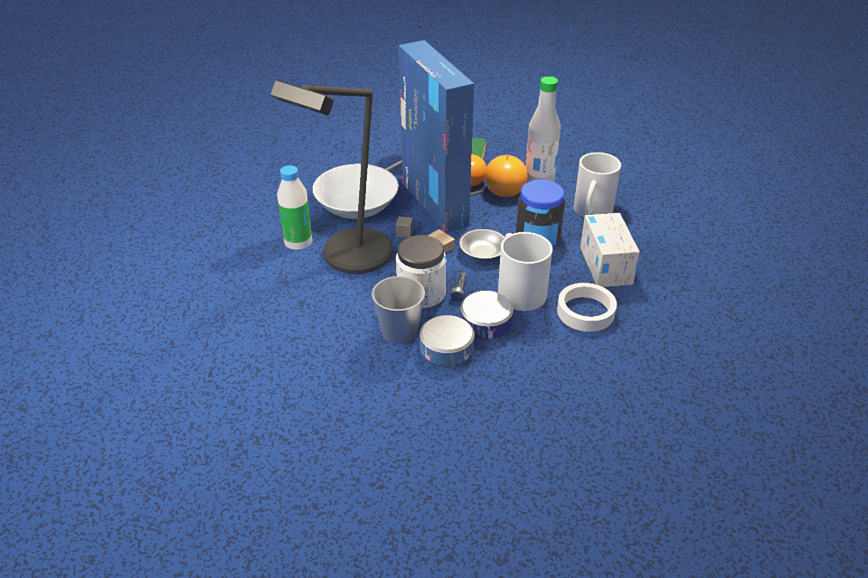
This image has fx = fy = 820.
For this image, determine the depth of the bottle at (543, 135). Measure in centimeters. Roughly is fine. 154 centimetres
Please give distance of the box at (436, 134) from the bottle at (543, 135). Measure in centimeters. Roughly is fine. 23 centimetres
Report the depth value at the can at (447, 340). Measure in centimeters. Roughly is fine. 126 centimetres
What is the true 3D distance from the can at (447, 340) to the spot at pixel (248, 369), in centimeters? Roughly is fine. 31 centimetres
Estimate the camera's range to the box at (436, 134). Measure in centimeters. Roughly is fine. 143 centimetres
Could you tell me how far apart the spot at pixel (382, 173) and the spot at pixel (380, 187) really are, in centimeters? Roughly is fine. 3 centimetres
